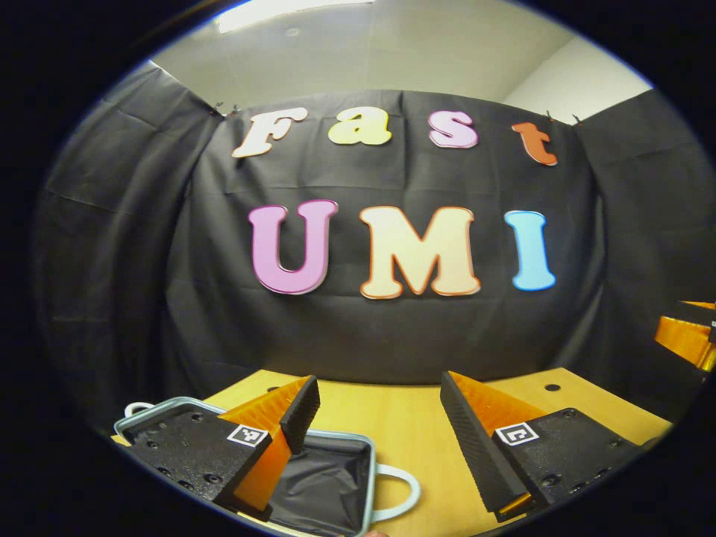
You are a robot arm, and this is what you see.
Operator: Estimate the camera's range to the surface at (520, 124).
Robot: 66.0 cm
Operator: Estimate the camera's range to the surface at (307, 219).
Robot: 68.9 cm
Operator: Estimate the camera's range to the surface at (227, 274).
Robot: 74.5 cm
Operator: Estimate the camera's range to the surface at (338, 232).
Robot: 69.2 cm
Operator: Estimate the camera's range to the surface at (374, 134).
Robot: 73.3 cm
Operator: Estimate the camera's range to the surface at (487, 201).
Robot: 65.9 cm
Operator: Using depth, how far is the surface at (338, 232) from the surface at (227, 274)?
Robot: 42.9 cm
